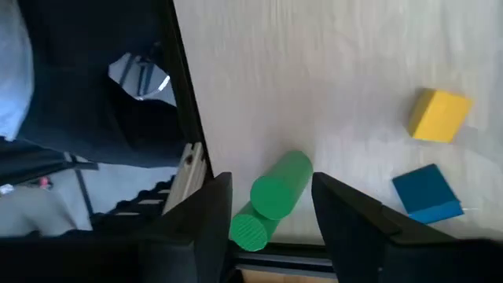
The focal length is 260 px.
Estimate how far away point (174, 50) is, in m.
0.244
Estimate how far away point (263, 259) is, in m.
0.246
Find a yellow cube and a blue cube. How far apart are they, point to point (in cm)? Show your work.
Yellow cube: pixel (438, 115), depth ≈ 16.0 cm
Blue cube: pixel (426, 192), depth ≈ 17.4 cm
Difference across the image ≈ 5.2 cm
Depth difference = 17.4 - 16.0 = 1.4 cm
Distance = sqrt(difference across the image^2 + depth difference^2) = sqrt(5.2^2 + 1.4^2) = 5.4 cm
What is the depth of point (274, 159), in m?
0.230
